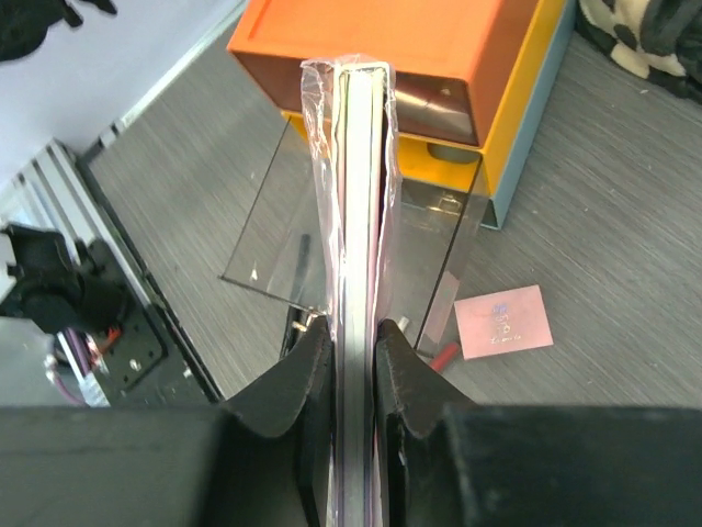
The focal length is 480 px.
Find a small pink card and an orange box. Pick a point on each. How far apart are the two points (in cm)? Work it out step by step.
Small pink card: pixel (502, 318), depth ~ 40.0 cm
Orange box: pixel (448, 41), depth ~ 24.6 cm
Gap across the image ~ 17.7 cm
Depth gap = 40.0 - 24.6 = 15.4 cm
Straight-line distance = sqrt(gap across the image**2 + depth gap**2) = sqrt(17.7**2 + 15.4**2) = 23.5 cm
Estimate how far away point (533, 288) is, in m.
0.400
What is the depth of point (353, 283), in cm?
11.7
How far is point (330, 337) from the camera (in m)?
0.122
